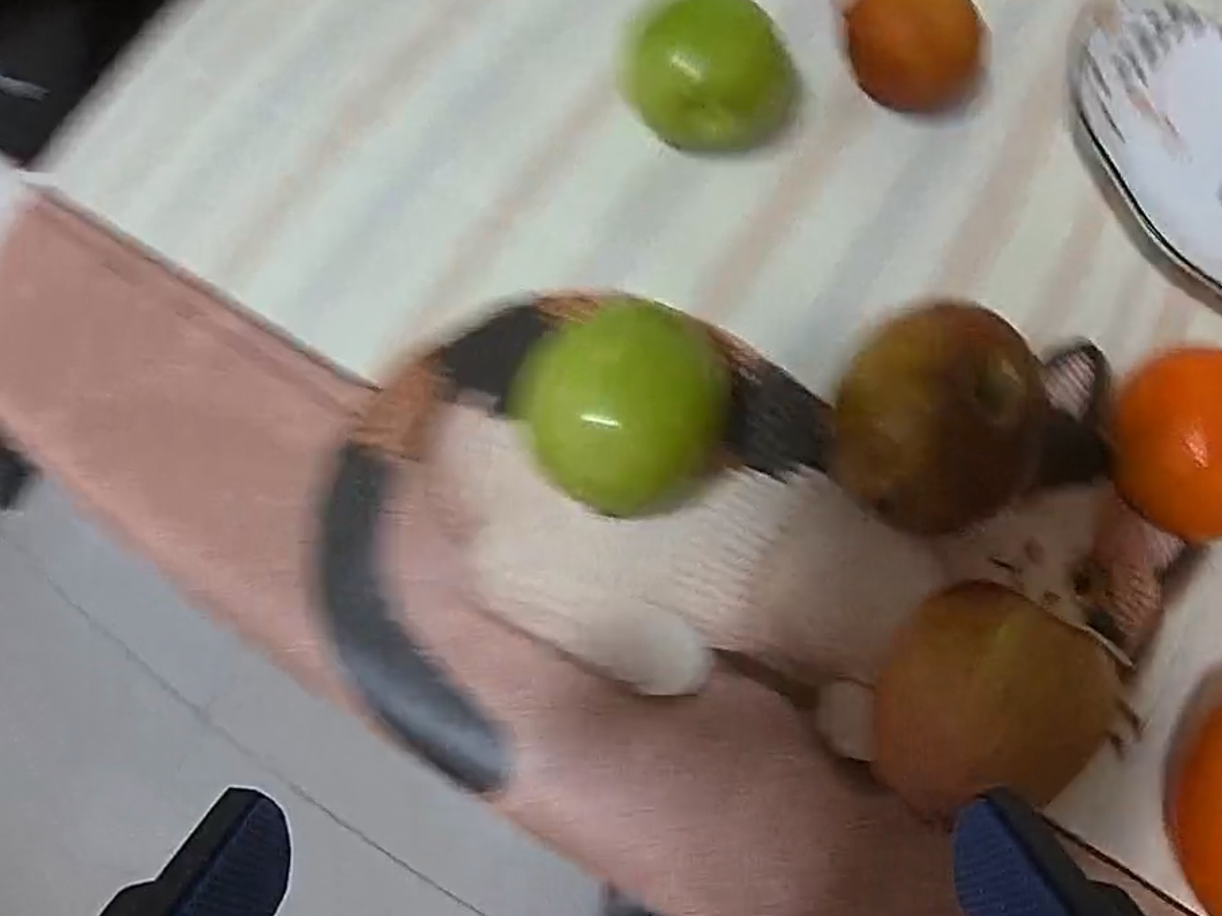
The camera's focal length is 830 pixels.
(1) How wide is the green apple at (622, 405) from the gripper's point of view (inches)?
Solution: The breadth of the green apple at (622, 405) is about 1.9 in.
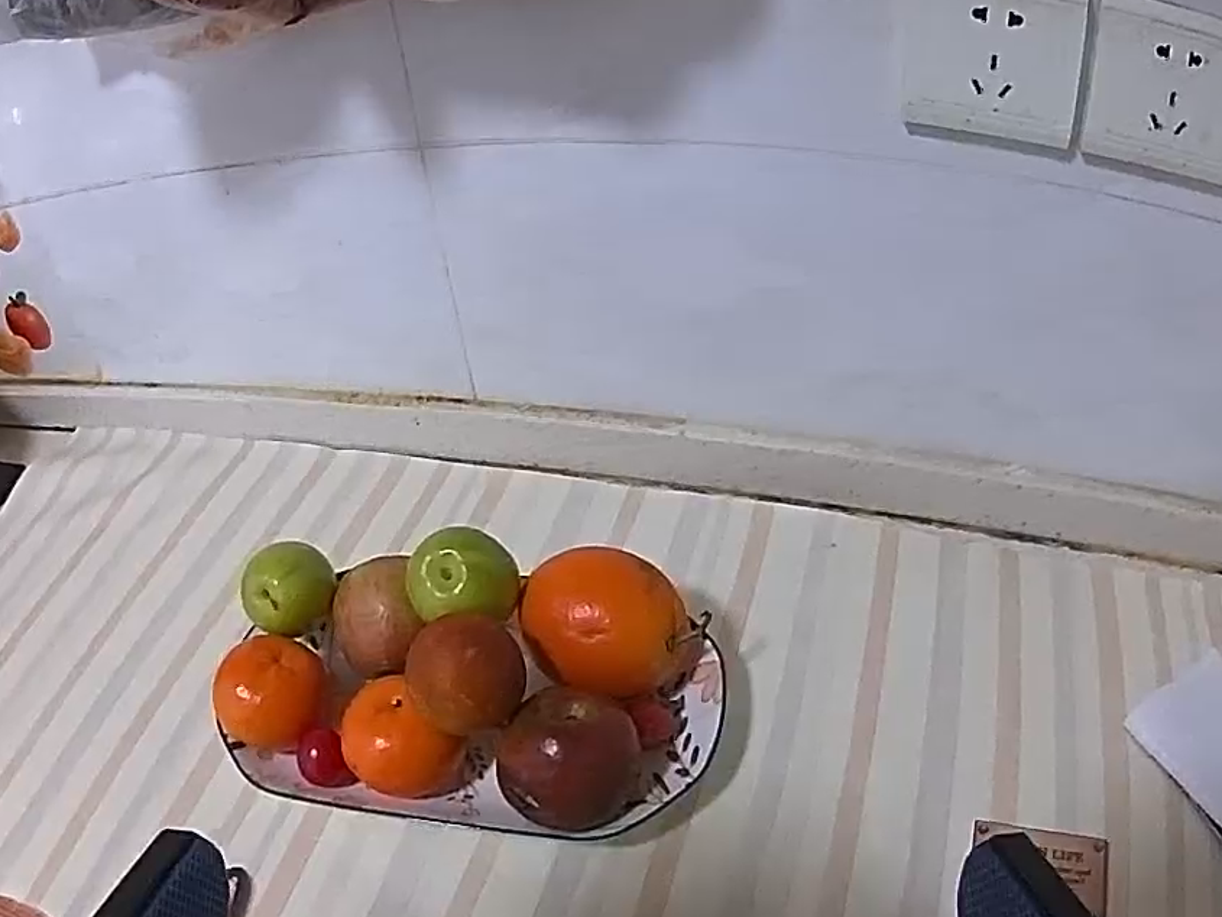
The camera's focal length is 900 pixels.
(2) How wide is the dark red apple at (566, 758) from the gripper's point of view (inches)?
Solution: The breadth of the dark red apple at (566, 758) is about 2.6 in.
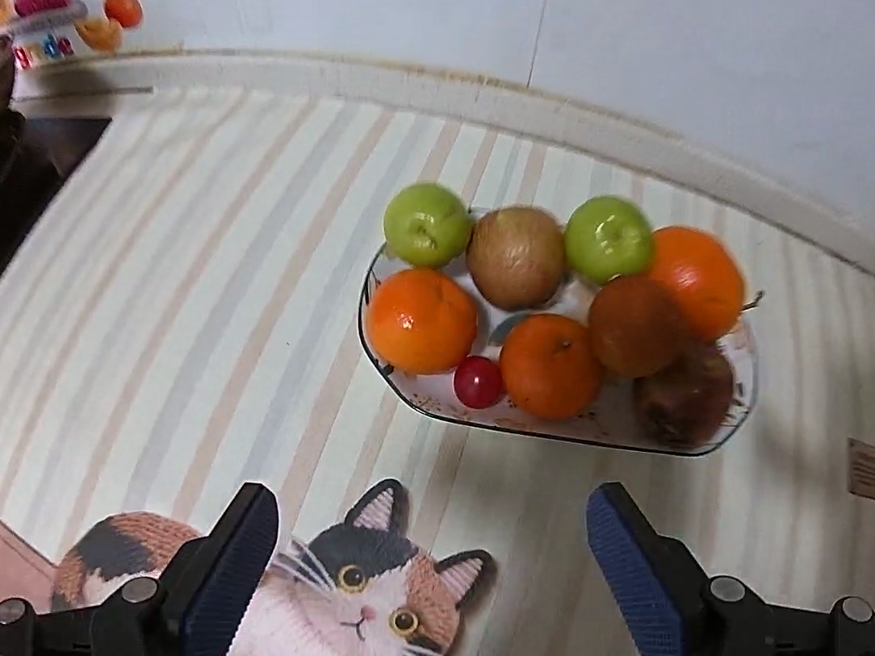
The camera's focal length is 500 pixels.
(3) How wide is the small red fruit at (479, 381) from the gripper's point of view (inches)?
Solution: The breadth of the small red fruit at (479, 381) is about 1.1 in.
